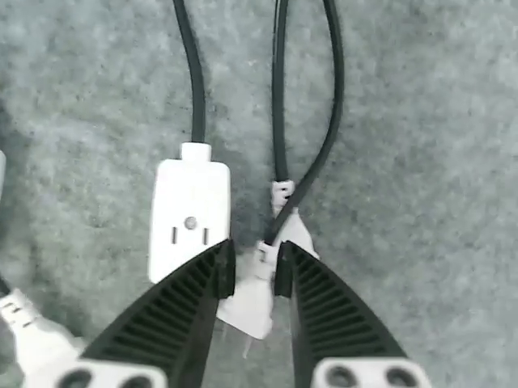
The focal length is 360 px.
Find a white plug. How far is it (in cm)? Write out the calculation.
Location: (191, 200)
Edge pixels: (151, 211), (229, 215)
Apparent size = sqrt((229 - 151)**2 + (215 - 211)**2) = 78 px
True size ~ 3.0 cm
Depth = focal length * true size / apparent size = 360 * 3.0 / 78 = 13.8 cm
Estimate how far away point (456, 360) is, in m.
0.197
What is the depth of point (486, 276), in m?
0.197
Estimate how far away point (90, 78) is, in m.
0.155
